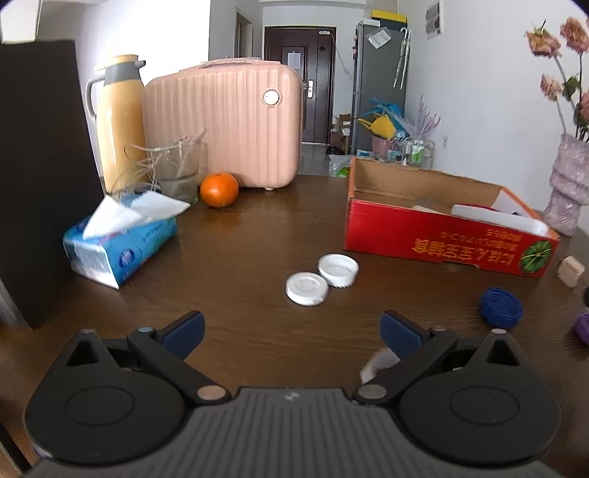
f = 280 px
[INFO] estimated depth of the white tape roll near <376, 364>: 7.0 in.
[INFO] range delta the box near <442, 239> minus the tissue pack near <118, 243>: 1.7 in.
[INFO] the blue cap near <501, 302> depth (from camera): 9.2 in.
[INFO] direct distance the blue cap near <501, 302>–the tissue pack near <118, 243>: 16.6 in.
[INFO] line length the point at <248, 146> to the box near <442, 239>: 13.4 in.
[INFO] camera depth of the point at <365, 44>: 87.5 in.
[INFO] the point at <316, 195> distance to camera: 19.3 in.
